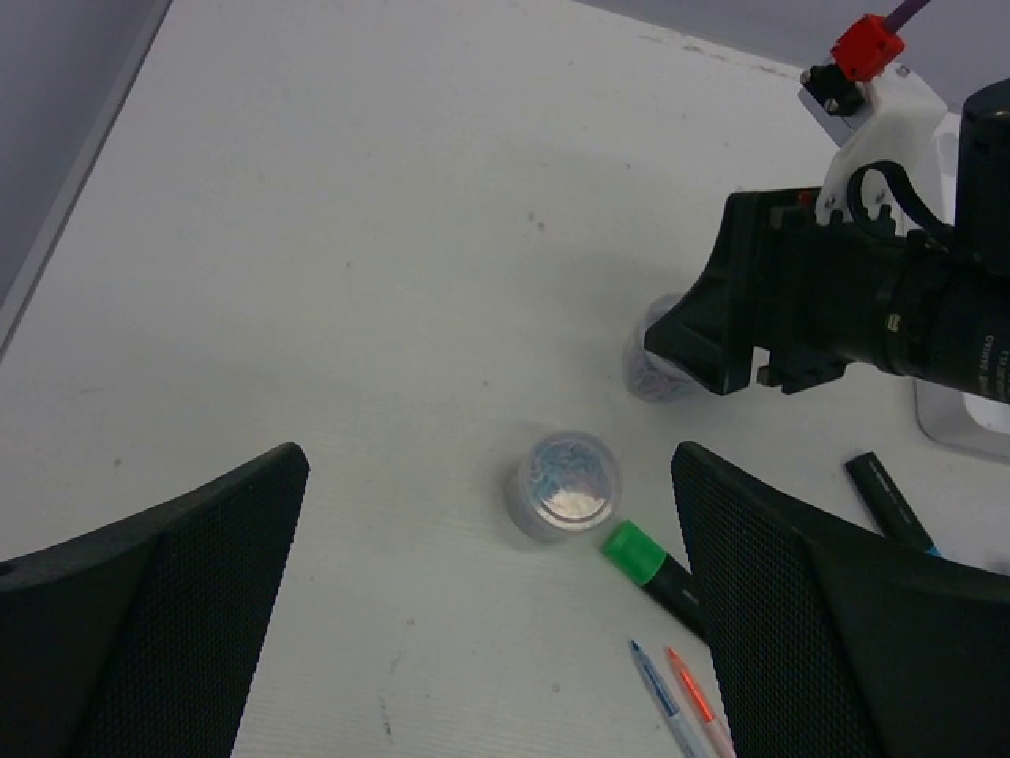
[request] How much distance separates the camera from the blue pen at [679, 725] (centimetres)? Leave out the unit.
[reply] 35.7
[request] open gripper how much for the green cap (centimetres)? Leave out the unit.
[reply] 3.4
[request] What distance is the green cap from the camera at (centimetres)? Leave out the unit.
[reply] 37.4
